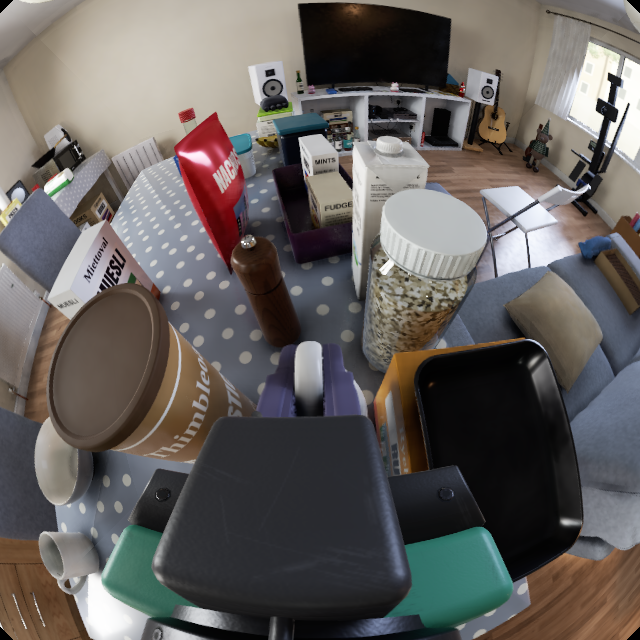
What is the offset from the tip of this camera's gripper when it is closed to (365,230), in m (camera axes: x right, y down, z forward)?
(0.056, -0.124, 0.119)

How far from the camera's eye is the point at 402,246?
0.18m

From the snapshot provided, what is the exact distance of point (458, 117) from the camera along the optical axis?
2.06 m

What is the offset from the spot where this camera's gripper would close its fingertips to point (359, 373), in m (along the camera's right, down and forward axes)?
(0.057, 0.048, 0.178)

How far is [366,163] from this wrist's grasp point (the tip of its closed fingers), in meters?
0.18

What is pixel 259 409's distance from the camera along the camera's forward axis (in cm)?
10.1

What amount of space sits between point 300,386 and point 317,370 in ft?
0.04

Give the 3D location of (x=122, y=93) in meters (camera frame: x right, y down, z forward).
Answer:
(-1.819, -2.086, 1.323)

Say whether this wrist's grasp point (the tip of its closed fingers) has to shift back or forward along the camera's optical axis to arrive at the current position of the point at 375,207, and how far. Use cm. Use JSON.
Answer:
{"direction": "forward", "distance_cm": 9.3}

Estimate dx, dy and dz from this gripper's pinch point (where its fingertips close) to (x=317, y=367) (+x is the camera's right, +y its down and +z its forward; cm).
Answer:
(0.4, -0.1, -4.8)

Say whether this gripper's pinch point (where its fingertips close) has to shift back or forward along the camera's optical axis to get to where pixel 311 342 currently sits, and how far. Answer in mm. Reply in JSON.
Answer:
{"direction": "back", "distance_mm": 31}

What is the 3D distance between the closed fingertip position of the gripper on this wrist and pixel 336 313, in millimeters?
234

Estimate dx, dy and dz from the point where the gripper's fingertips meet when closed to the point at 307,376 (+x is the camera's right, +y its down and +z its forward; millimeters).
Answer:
(0, 2, -51)

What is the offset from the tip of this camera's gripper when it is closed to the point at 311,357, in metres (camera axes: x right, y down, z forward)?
(0.001, -0.006, -0.045)

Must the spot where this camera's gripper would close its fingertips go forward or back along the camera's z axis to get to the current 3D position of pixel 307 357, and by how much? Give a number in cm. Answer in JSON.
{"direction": "back", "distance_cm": 4.5}

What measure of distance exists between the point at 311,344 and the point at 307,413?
35 mm

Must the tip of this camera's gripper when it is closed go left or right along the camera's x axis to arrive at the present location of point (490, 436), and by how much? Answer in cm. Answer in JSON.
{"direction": "right", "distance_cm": 12.7}

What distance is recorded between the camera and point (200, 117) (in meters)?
1.86

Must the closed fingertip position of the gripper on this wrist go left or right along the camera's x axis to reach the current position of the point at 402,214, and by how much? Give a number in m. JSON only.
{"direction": "right", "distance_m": 0.067}
